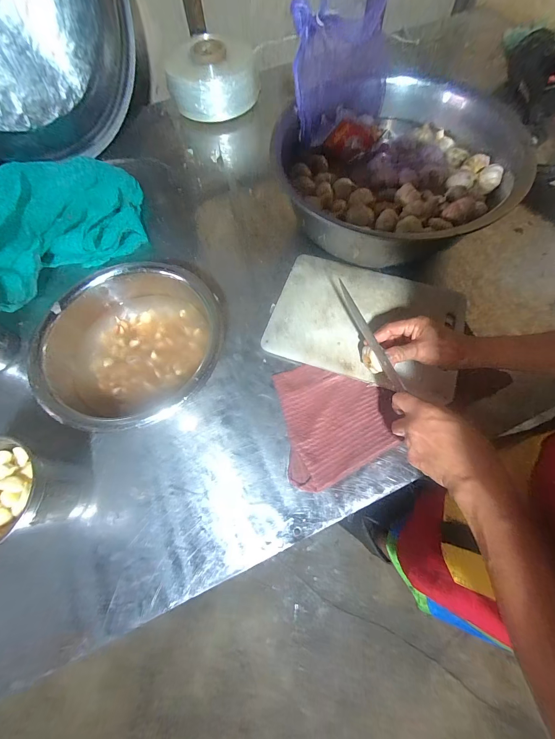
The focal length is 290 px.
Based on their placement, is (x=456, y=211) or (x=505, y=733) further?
(x=505, y=733)

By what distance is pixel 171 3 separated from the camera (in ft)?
2.473

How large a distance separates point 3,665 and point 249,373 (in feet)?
1.698

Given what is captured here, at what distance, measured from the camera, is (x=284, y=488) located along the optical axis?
452mm

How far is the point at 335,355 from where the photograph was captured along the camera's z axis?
517mm

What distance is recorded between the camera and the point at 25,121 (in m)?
0.567

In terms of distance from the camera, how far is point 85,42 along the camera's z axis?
1.823 ft

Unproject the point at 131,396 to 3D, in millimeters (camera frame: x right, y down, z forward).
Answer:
(-244, 45, 483)

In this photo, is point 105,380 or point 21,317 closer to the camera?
point 105,380

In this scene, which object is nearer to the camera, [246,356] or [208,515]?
[208,515]

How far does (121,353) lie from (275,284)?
32.4 cm

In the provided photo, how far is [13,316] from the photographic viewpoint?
1.858 feet

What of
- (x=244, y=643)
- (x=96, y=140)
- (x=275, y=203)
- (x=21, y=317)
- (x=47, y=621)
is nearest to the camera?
(x=47, y=621)

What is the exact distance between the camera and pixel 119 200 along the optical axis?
0.650 m

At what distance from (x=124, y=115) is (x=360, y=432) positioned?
98.3 cm

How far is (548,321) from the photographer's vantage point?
54.4 centimetres

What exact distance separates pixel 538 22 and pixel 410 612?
196.0 centimetres

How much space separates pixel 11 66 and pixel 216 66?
1.470 ft

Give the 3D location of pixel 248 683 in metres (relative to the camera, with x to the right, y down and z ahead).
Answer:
(-0.092, 0.989, 0.908)

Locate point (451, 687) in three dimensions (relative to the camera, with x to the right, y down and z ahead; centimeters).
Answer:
(53.3, 97.2, 88.1)

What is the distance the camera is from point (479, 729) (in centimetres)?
83.3

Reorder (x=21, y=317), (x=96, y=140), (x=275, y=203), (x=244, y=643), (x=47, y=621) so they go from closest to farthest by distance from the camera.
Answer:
1. (x=47, y=621)
2. (x=21, y=317)
3. (x=275, y=203)
4. (x=96, y=140)
5. (x=244, y=643)

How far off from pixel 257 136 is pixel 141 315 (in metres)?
0.655
